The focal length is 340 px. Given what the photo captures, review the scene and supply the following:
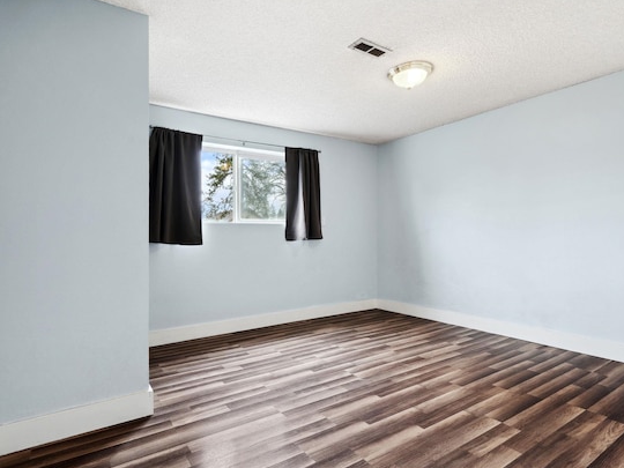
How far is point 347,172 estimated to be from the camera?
513 cm

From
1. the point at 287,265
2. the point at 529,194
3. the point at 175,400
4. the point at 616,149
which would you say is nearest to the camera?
the point at 175,400

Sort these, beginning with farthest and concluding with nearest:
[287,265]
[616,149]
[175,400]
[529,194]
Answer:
[287,265] > [529,194] > [616,149] > [175,400]

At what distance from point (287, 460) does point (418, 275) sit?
359 cm

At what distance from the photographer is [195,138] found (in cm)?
371

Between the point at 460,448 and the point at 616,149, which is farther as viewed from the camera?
the point at 616,149

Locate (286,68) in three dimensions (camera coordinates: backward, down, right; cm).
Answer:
(-289, -140, -23)

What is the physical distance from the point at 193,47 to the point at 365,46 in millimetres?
1299

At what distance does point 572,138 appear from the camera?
345 centimetres

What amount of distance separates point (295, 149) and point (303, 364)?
2742 millimetres

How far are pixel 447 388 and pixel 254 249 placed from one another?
2584mm

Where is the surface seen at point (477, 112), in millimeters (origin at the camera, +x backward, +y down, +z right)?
(-4123, -1433, 1948)

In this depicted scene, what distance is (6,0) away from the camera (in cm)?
175

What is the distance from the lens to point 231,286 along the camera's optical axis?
13.2ft

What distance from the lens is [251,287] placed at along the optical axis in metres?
4.16

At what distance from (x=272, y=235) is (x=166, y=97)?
197 centimetres

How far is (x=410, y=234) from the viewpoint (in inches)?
196

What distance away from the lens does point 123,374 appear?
2018mm

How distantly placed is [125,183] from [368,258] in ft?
12.9

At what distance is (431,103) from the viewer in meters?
3.76

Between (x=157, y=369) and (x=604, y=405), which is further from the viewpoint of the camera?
(x=157, y=369)

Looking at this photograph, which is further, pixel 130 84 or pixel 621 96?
pixel 621 96

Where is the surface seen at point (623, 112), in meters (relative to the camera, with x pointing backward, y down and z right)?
(-3.15, -1.07, 2.74)
